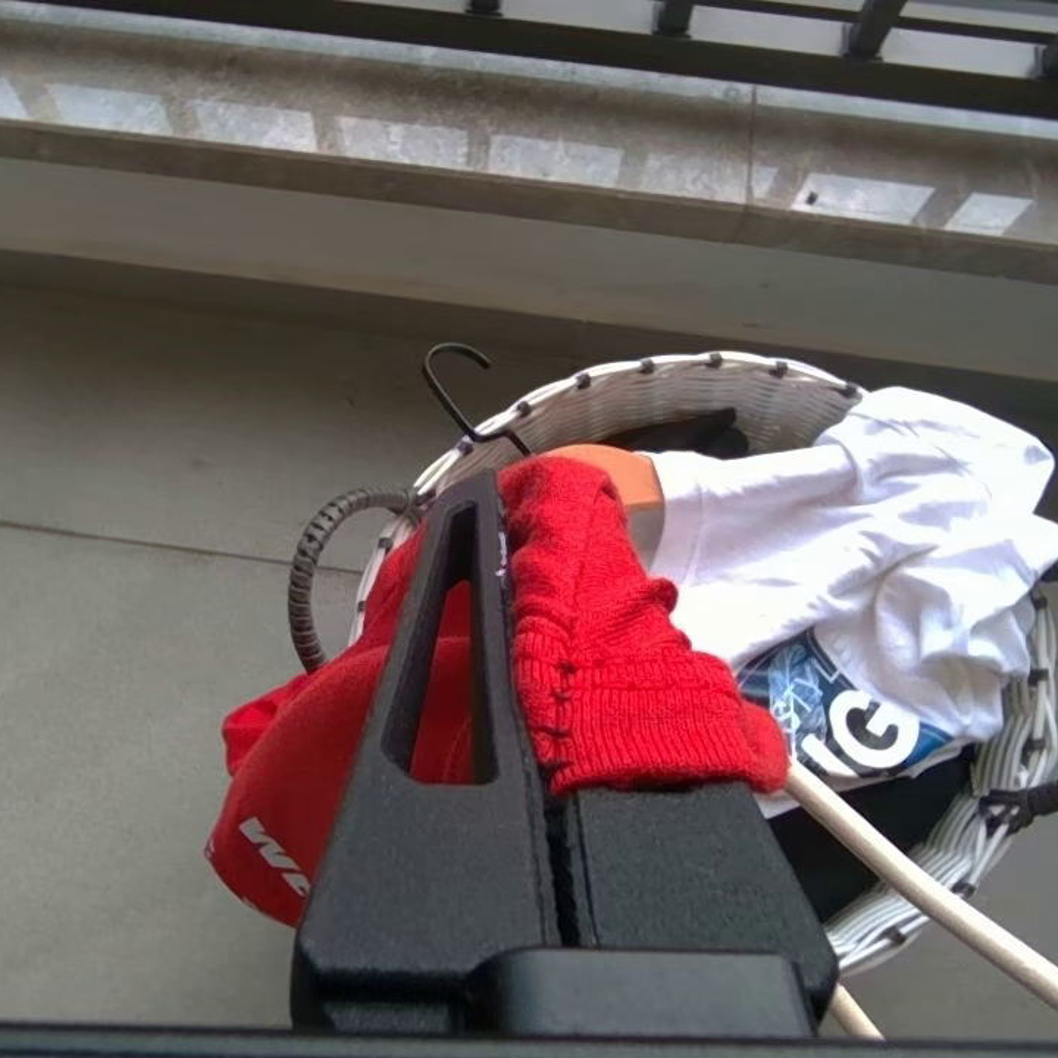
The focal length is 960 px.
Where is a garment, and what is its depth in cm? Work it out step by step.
Location: (855, 553)
Opposite edges: (830, 429), (924, 764)
Apparent size = sqrt((924 - 830)**2 + (764 - 429)**2) = 348 px
True size ~ 18.9 cm
Distance from the camera = focal length * true size / apparent size = 960 * 18.9 / 348 = 52.1 cm
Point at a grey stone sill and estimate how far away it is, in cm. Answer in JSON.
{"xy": [476, 134], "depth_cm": 69.3}
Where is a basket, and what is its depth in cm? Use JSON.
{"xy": [783, 394], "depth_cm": 57.5}
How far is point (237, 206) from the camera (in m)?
0.76
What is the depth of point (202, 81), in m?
0.71
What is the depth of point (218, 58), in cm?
71.5
